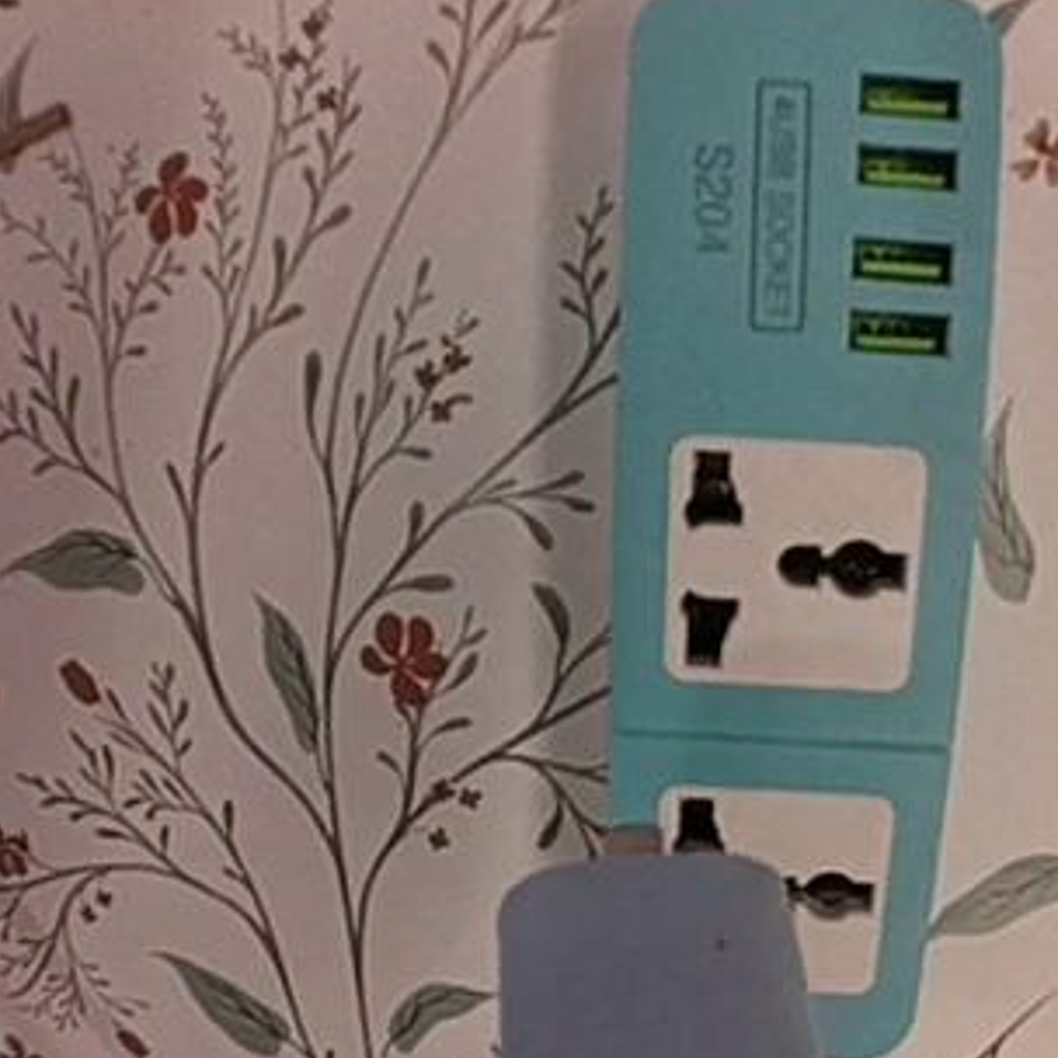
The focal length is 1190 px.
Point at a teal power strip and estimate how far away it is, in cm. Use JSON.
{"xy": [816, 147], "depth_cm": 14.3}
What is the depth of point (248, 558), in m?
0.195
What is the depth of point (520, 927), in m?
0.100
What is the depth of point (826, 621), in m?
0.160
